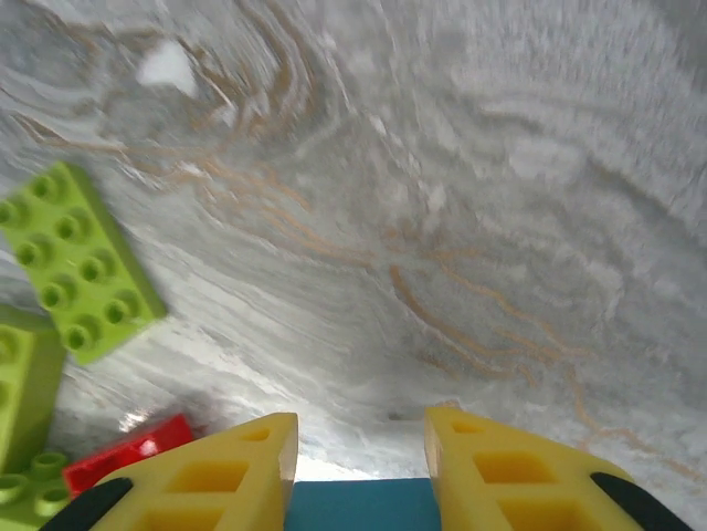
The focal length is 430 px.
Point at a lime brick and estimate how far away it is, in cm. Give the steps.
Pixel: (70, 246)
Edges: (31, 182), (123, 341)
Size in the image = √((123 - 31)² + (341 - 182)²) = 184 px
Real size ≈ 6.1 cm
Depth = focal length × real size / size in the image = 430 × 6.1 / 184 = 14.3 cm
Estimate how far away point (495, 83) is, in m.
0.142
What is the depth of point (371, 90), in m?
0.145
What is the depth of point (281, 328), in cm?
14.8
